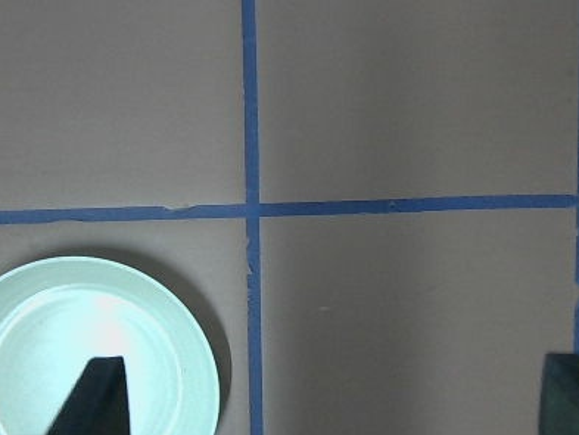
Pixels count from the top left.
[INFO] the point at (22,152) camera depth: 0.481 m
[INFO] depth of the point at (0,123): 0.478 m
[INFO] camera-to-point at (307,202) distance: 0.493 m
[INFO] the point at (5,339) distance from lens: 0.487 m
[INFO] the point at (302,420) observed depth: 0.509 m
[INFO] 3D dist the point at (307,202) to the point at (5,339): 0.235 m
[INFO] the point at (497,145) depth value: 0.494 m
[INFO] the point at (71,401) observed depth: 0.126 m
